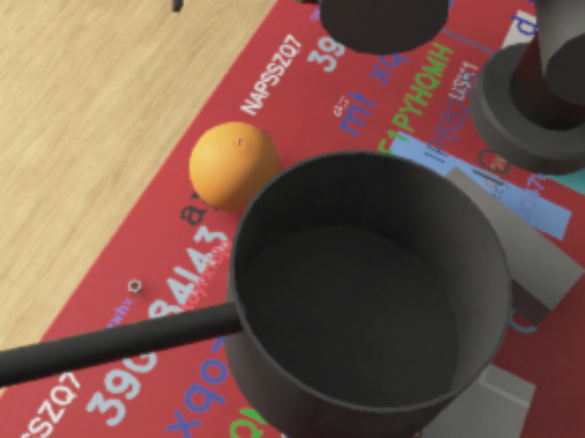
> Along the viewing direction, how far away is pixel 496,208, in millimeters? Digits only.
750
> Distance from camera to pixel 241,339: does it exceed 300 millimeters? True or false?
true
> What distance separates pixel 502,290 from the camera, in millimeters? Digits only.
634
